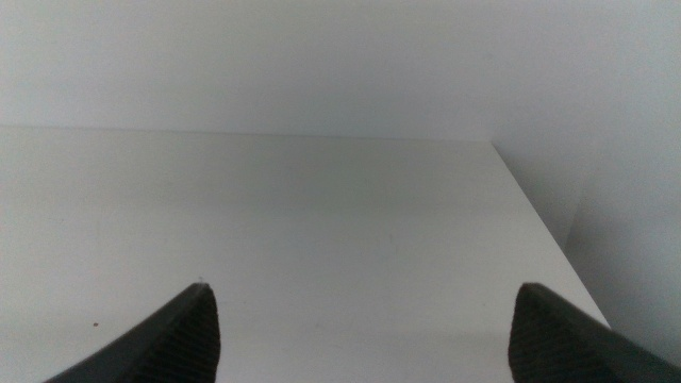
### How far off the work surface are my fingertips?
about 16 cm

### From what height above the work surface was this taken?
about 25 cm

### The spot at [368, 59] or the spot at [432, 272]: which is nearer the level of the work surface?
the spot at [432, 272]

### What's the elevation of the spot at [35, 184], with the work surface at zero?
about 0 cm

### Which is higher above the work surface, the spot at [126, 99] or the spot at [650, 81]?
the spot at [650, 81]

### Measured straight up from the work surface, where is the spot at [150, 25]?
about 14 cm

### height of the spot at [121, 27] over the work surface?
about 13 cm

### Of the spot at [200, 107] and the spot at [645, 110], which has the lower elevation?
the spot at [200, 107]

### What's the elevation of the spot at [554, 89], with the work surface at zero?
about 8 cm

